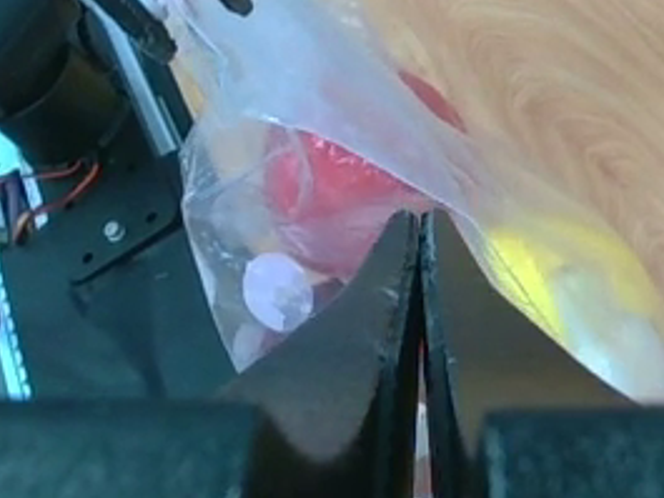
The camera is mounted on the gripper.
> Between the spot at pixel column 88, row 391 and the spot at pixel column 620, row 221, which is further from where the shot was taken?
The spot at pixel column 88, row 391.
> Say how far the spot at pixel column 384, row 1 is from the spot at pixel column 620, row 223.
20.5 cm.
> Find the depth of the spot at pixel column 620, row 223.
44.2 cm.
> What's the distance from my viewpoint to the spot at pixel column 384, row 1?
55.8 cm.
